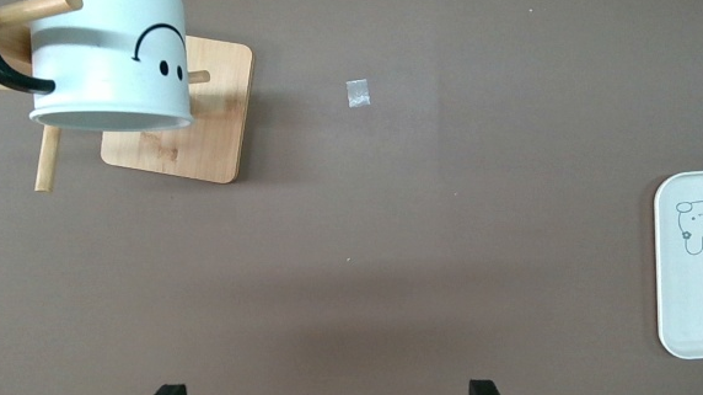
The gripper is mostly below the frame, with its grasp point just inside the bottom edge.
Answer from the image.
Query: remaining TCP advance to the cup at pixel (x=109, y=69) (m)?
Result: ~0.105 metres
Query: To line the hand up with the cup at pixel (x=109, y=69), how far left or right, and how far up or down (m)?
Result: left: 0.127 metres, up: 0.132 metres
